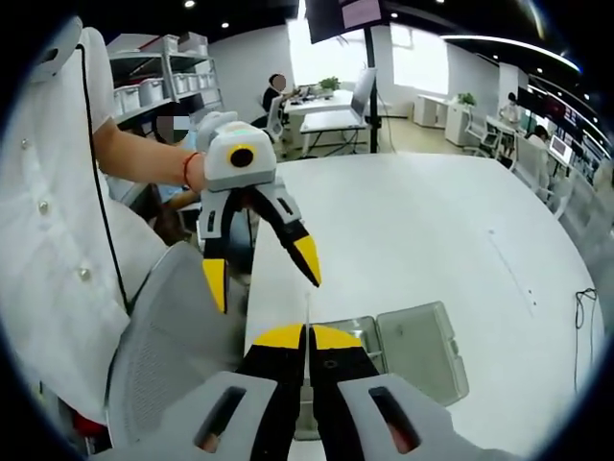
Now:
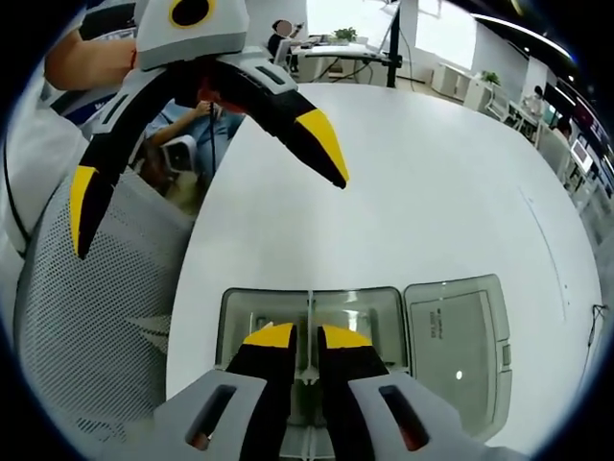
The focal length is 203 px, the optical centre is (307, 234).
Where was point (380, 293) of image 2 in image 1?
[363, 320]
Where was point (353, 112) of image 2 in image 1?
[345, 191]
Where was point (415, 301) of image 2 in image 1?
[385, 323]
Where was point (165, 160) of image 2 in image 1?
[180, 222]
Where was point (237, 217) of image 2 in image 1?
[278, 286]
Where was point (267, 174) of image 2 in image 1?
hidden
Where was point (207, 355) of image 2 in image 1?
hidden
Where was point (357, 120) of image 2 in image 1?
[348, 199]
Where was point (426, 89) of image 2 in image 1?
[409, 125]
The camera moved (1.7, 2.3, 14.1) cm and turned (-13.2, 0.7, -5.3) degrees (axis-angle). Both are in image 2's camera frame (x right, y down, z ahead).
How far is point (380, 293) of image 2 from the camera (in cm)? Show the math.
Same point in image 1: (363, 320)
Lens distortion: too large to triangulate
Depth ≈ 11.9 cm
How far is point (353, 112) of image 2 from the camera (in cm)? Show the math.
Same point in image 1: (345, 191)
Lens distortion: too large to triangulate
Depth ≈ 35.3 cm
